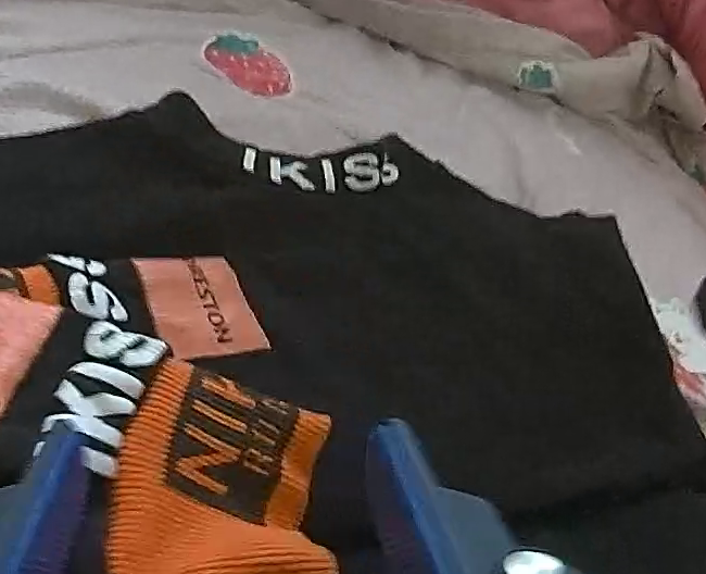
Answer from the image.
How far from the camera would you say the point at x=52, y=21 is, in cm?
34.2cm
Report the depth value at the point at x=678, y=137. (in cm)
65.9cm
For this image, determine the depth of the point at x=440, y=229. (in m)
0.342m
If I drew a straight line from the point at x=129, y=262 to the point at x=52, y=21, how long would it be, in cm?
20.5cm
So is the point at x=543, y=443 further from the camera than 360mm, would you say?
No
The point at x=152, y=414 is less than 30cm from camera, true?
Yes
